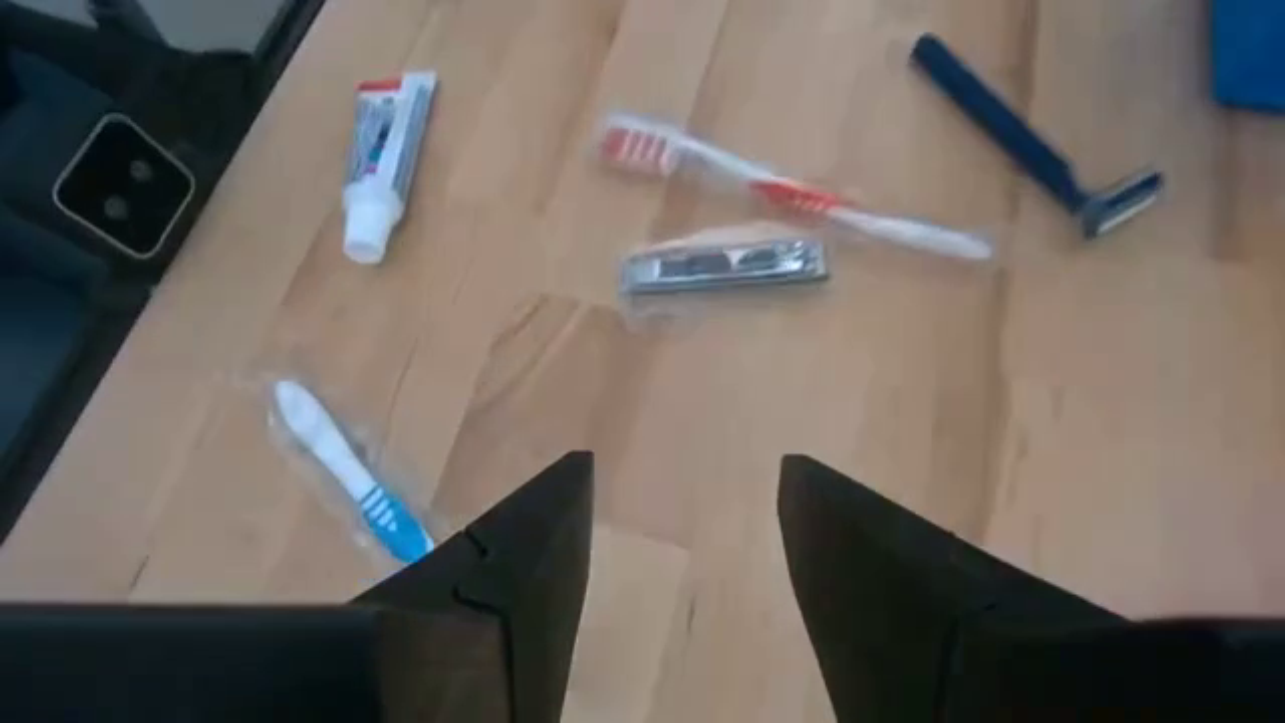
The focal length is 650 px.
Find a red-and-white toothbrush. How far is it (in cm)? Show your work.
Position in the image: (645, 147)
Edges: (602, 134), (985, 239)
Apparent size = sqrt((985 - 602)**2 + (239 - 134)**2) = 397 px
True size ~ 16.2 cm
Distance from the camera = focal length * true size / apparent size = 650 * 16.2 / 397 = 26.5 cm
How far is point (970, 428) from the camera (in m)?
0.23
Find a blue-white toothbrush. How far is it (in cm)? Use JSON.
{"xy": [394, 525], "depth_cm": 21.9}
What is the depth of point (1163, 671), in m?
0.04
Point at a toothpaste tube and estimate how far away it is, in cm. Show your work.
Position in the image: (394, 99)
Edges: (349, 156), (412, 171)
Apparent size = sqrt((412 - 349)**2 + (171 - 156)**2) = 65 px
True size ~ 2.6 cm
Distance from the camera = focal length * true size / apparent size = 650 * 2.6 / 65 = 26.0 cm
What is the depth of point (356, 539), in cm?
22.8
